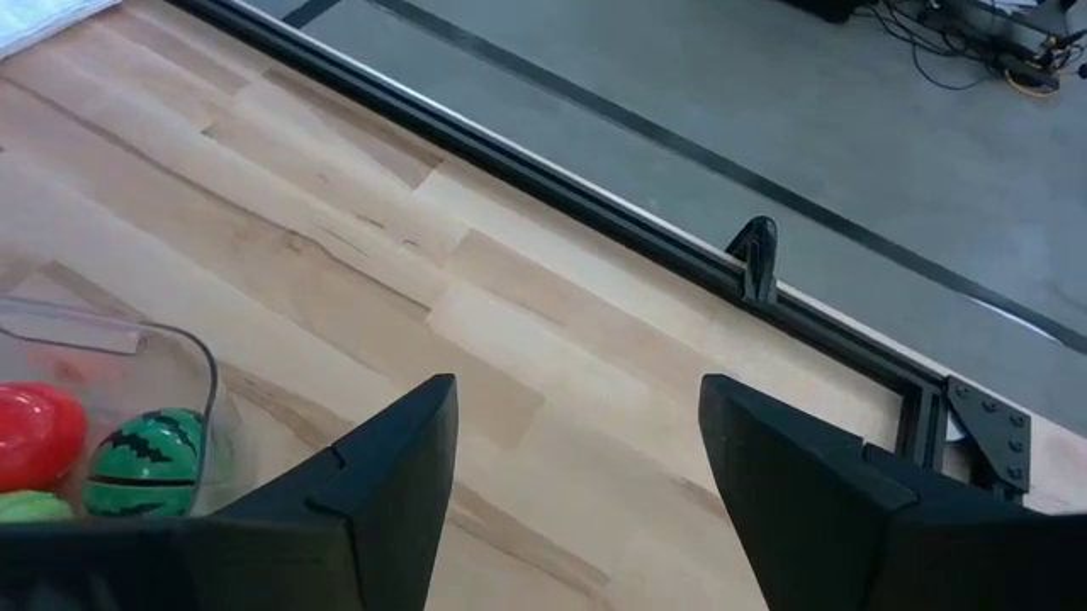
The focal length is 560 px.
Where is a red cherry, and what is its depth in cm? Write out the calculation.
Position in the image: (43, 416)
Endpoints: (44, 384), (44, 487)
Apparent span = 487 - 384 = 103 px
Actual span ~ 5.2 cm
Depth = focal length * actual span / apparent span = 560 * 5.2 / 103 = 28.3 cm
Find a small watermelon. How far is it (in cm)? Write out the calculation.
Position in the image: (145, 460)
Endpoints: (92, 463), (199, 463)
Apparent span = 199 - 92 = 107 px
Actual span ~ 4.7 cm
Depth = focal length * actual span / apparent span = 560 * 4.7 / 107 = 24.6 cm
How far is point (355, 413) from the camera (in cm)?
33.5
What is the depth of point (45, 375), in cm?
31.5
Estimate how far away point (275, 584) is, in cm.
4.3
